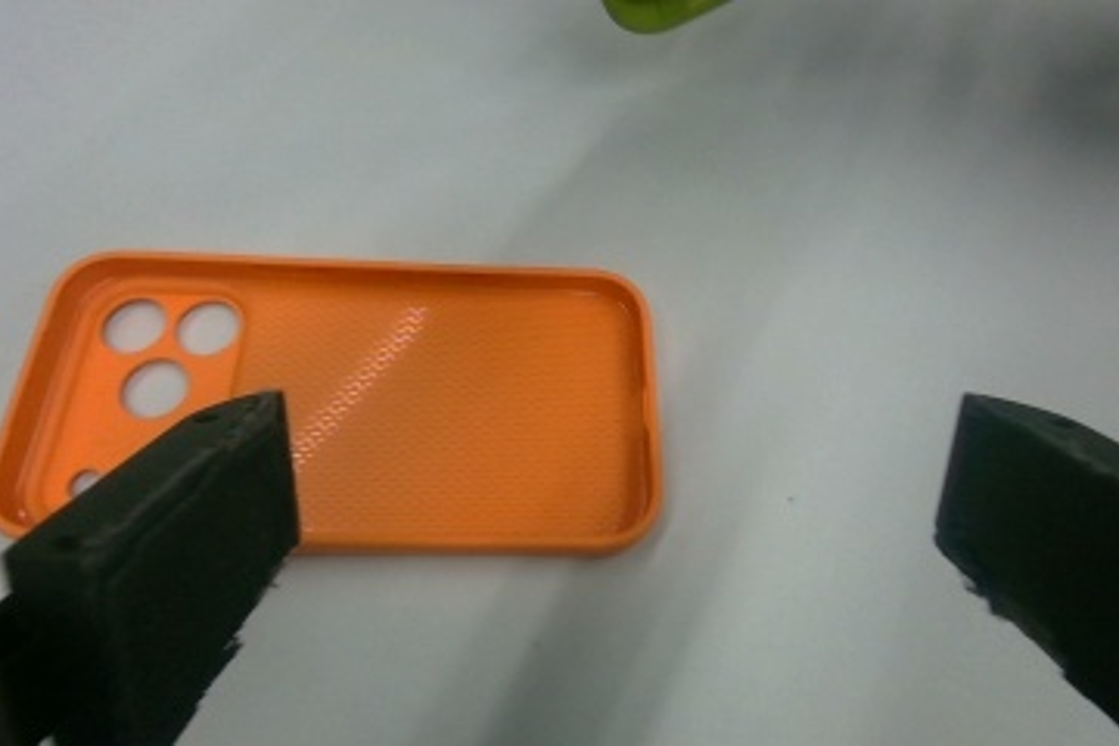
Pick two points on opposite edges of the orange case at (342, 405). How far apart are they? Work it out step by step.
Actual size ~ 15.4 cm
Opposite edges: (18, 391), (655, 419)
Apparent size = sqrt((655 - 18)**2 + (419 - 391)**2) = 638 px
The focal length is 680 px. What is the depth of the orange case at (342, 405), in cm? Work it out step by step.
Depth = focal length * actual size / apparent size = 680 * 15.4 / 638 = 16.4 cm
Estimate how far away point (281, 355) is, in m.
0.175
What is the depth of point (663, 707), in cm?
14.6
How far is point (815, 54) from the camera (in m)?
0.238
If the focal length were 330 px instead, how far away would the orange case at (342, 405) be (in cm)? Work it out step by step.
Depth = focal length * actual size / apparent size = 330 * 15.4 / 638 = 8.0 cm
